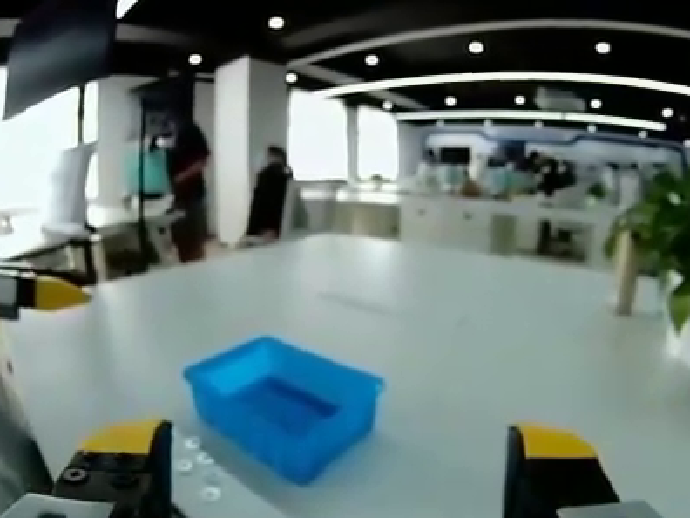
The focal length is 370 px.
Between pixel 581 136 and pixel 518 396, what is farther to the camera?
pixel 581 136

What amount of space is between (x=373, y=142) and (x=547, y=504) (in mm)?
5171

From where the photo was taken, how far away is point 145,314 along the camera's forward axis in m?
0.595

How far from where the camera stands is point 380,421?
355mm

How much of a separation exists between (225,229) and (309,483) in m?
4.042

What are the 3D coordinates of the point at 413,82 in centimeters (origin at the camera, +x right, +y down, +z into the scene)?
(93.3, -234.4, 448.1)

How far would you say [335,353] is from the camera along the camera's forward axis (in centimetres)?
50.2

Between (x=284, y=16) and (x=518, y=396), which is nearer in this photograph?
(x=518, y=396)

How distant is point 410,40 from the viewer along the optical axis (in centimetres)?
347.6

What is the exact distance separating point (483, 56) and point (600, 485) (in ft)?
15.330

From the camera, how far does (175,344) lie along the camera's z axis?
49.8cm

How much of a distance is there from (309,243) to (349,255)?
22.6cm

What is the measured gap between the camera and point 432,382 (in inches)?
16.62

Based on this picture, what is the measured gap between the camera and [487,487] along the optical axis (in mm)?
251

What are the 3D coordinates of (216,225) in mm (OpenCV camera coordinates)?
(-1497, -380, 4130)

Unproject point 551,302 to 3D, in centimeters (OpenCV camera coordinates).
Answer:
(42.7, 9.3, 67.6)

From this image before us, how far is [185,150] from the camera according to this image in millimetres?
2205

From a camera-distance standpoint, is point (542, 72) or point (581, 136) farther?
point (581, 136)

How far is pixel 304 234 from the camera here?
6.499 feet

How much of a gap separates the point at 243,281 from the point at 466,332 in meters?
0.499

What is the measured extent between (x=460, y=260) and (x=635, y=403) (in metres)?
0.723

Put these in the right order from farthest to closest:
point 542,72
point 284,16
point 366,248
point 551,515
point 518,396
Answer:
point 542,72 → point 284,16 → point 366,248 → point 518,396 → point 551,515

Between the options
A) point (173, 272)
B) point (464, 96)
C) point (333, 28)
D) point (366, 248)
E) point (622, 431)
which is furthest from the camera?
point (464, 96)
